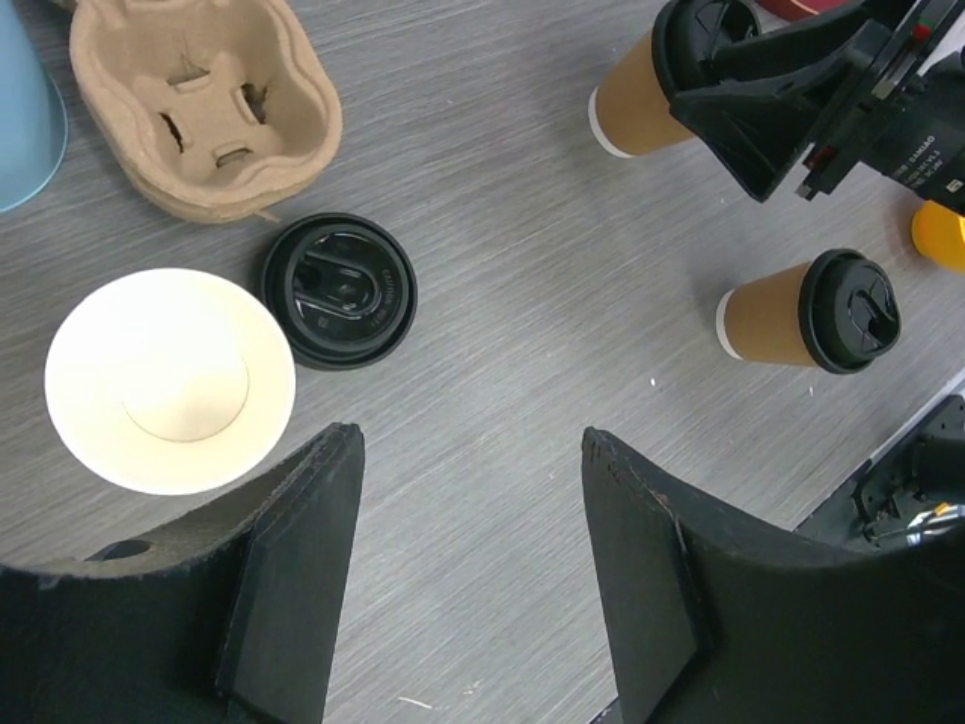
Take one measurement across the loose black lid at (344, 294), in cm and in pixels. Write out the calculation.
True size ≈ 8.8 cm
Edge pixels: (300, 218), (381, 358)
Size in the image = √((381 - 300)² + (358 - 218)²) = 162 px
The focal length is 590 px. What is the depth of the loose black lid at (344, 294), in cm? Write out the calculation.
Depth = focal length × true size / size in the image = 590 × 8.8 / 162 = 32.0 cm
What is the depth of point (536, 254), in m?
0.42
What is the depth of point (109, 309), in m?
0.22
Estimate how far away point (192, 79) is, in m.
0.31
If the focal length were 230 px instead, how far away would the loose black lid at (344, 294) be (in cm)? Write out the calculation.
Depth = focal length × true size / size in the image = 230 × 8.8 / 162 = 12.5 cm
